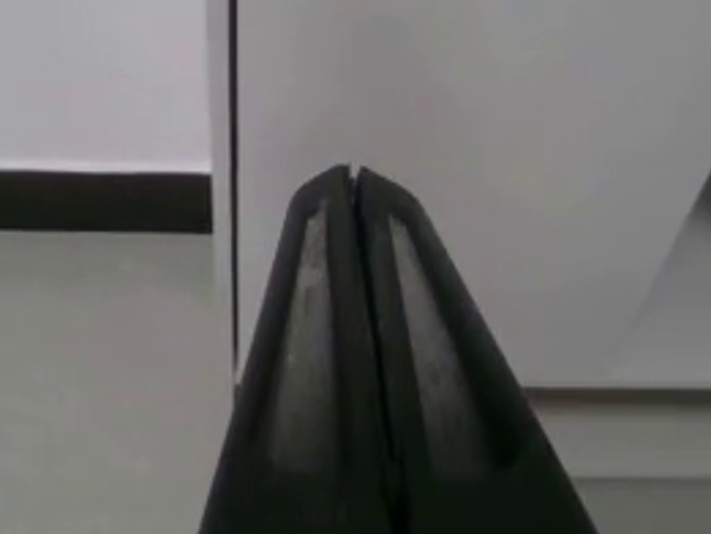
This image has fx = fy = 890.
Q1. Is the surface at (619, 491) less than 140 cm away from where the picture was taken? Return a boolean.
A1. true

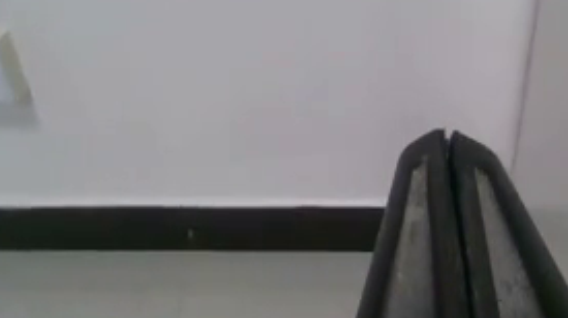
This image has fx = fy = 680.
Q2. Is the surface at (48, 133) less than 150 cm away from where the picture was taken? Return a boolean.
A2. true

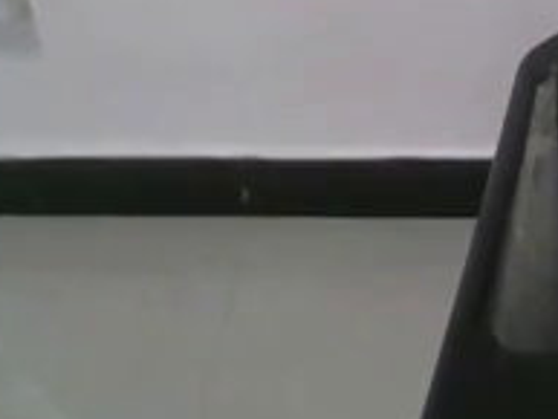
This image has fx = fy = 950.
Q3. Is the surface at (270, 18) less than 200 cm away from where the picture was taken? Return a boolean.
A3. true

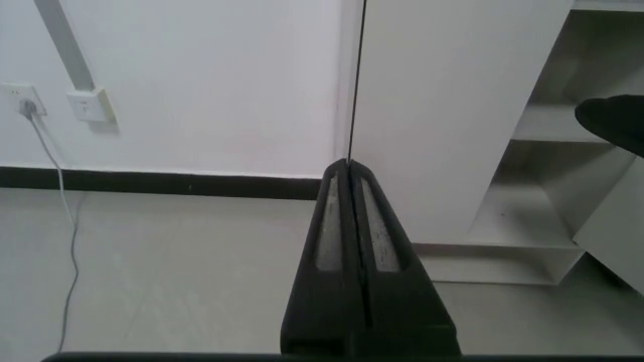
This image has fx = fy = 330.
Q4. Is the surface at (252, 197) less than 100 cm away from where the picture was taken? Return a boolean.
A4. true

